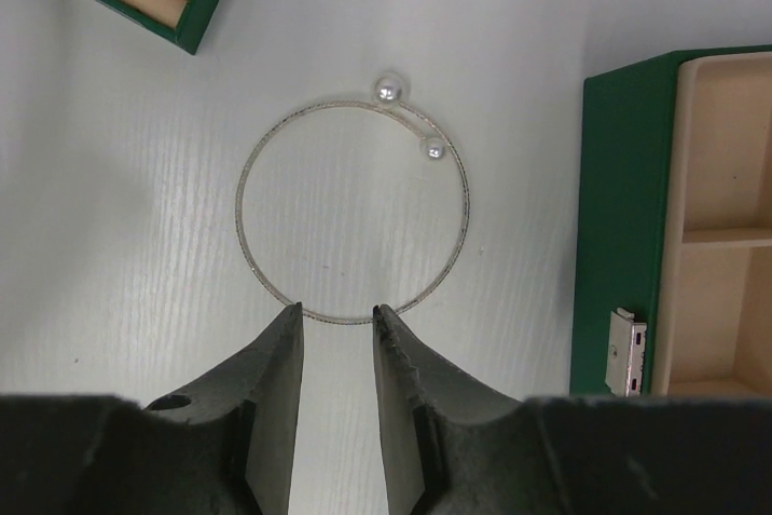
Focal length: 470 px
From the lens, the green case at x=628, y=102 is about 18.1 centimeters away.
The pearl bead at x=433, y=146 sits 10.4 centimeters from the gripper's fingertips.
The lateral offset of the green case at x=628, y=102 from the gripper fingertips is 11.4 centimeters right.
